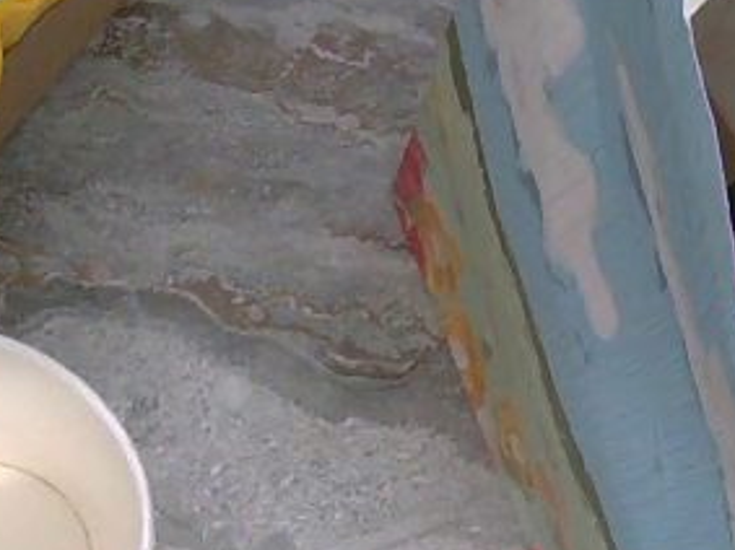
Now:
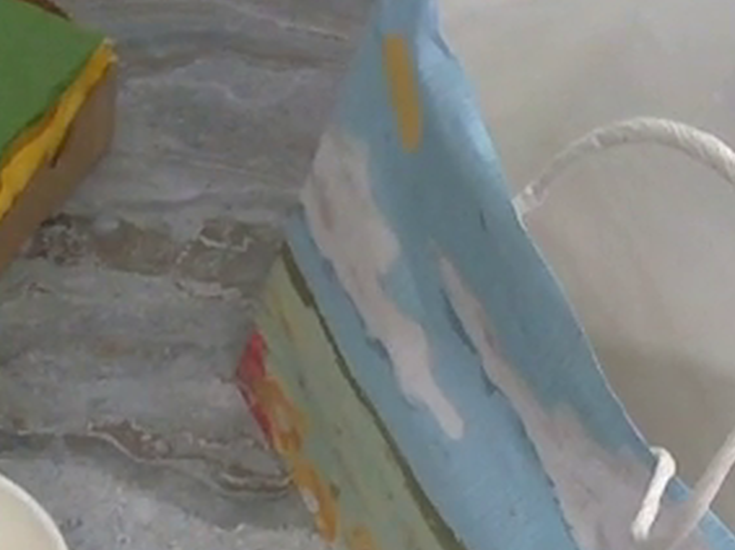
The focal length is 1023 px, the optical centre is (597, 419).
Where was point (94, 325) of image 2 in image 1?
[178, 150]
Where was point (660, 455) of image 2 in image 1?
moved
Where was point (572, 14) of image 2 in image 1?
out of view
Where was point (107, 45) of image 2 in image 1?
out of view
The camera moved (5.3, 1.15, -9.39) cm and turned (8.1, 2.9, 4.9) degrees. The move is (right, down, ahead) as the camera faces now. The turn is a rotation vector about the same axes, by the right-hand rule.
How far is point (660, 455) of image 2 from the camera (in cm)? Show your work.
In image 1: it moved, so can't triangulate
Depth ≈ 21.3 cm
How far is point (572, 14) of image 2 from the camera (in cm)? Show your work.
In image 1: out of view, so can't triangulate
Depth ≈ 30.9 cm
